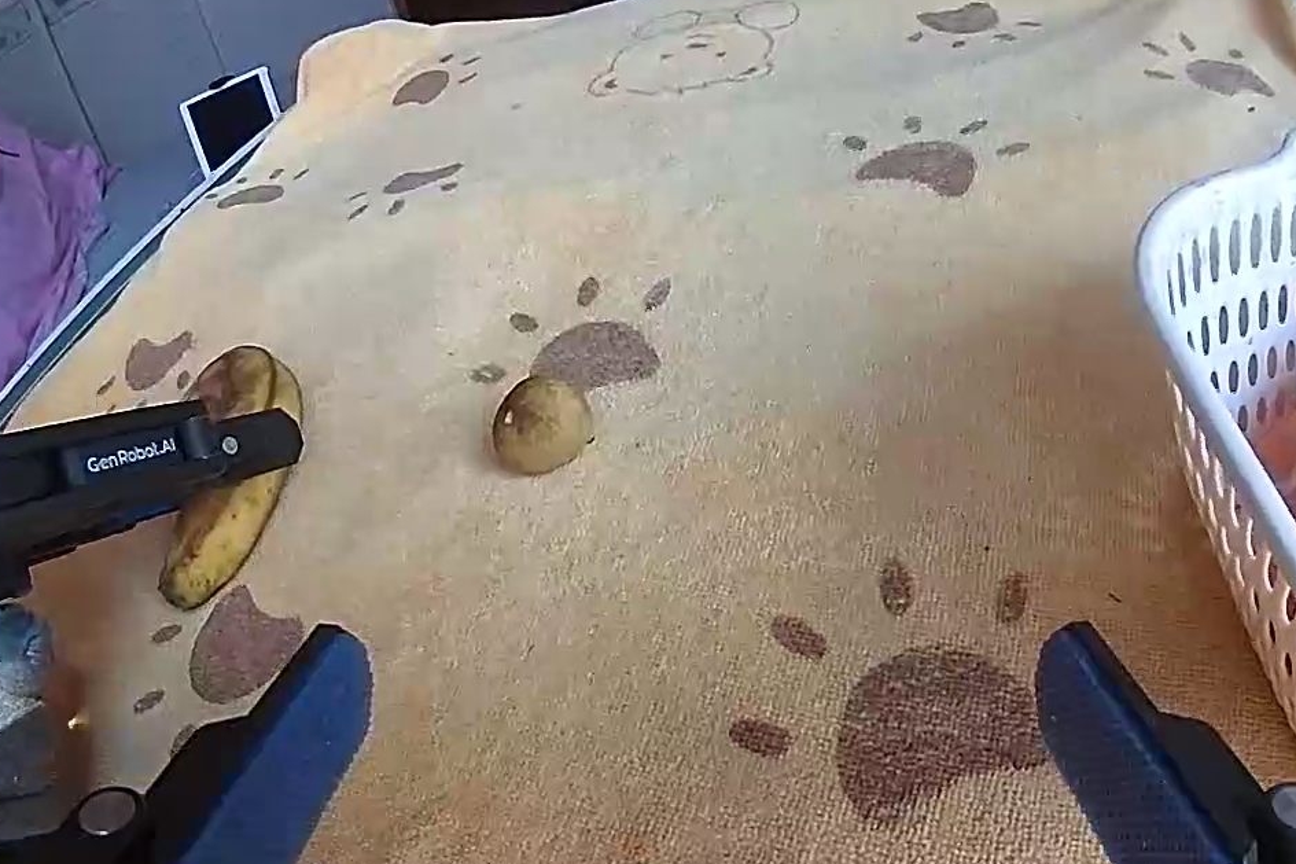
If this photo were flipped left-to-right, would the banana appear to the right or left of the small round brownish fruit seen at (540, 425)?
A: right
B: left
A
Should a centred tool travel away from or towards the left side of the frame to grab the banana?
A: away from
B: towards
B
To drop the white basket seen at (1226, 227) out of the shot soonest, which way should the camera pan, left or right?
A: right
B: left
B
